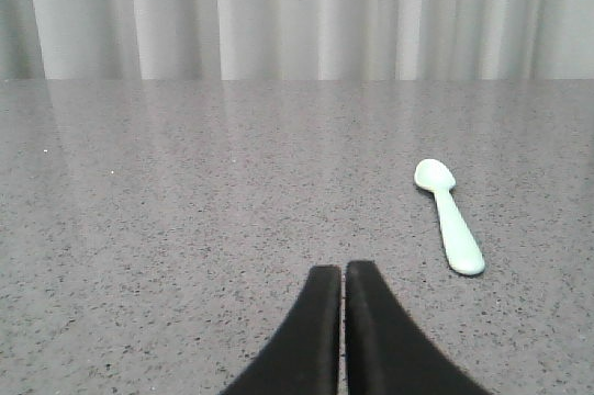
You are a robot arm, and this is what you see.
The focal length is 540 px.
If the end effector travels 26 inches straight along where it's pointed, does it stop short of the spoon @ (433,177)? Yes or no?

no

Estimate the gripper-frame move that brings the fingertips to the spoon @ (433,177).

right 8.3 centimetres, then down 10.3 centimetres, then forward 30.7 centimetres

